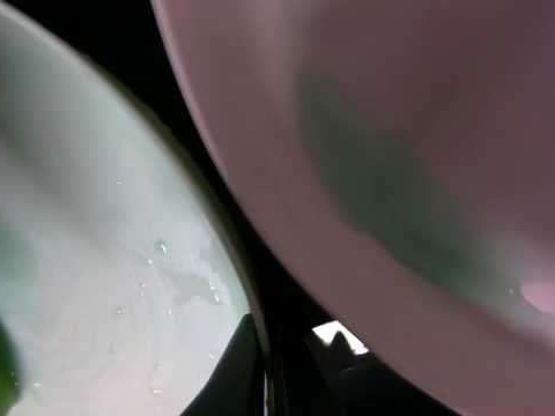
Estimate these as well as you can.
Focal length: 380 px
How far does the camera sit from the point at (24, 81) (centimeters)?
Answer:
8.9 centimetres
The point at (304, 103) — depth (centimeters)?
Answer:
7.5 centimetres
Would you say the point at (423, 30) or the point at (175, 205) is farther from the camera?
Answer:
the point at (175, 205)
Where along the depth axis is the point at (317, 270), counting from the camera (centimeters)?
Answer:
8.2 centimetres
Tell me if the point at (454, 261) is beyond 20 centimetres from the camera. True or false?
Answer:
false
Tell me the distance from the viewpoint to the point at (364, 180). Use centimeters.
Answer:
7.8 centimetres
